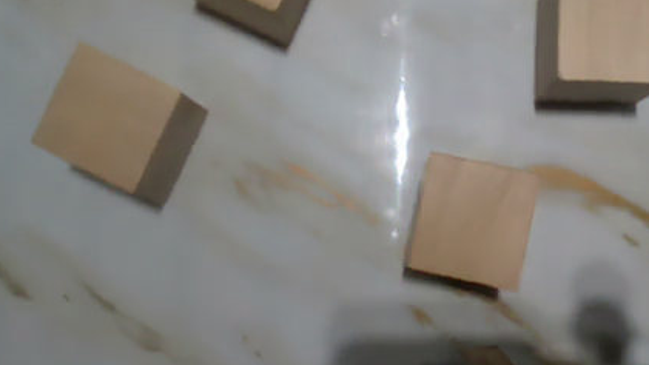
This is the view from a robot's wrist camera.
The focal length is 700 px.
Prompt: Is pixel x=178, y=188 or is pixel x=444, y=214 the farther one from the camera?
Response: pixel x=178, y=188

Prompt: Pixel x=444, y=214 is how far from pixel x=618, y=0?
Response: 118 millimetres

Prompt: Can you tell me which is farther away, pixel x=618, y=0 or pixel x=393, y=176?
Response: pixel x=393, y=176

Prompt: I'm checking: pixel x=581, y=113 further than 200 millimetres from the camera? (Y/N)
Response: Y

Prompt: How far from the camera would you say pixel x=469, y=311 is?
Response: 335 millimetres

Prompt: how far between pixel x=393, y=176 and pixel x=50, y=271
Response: 176 millimetres

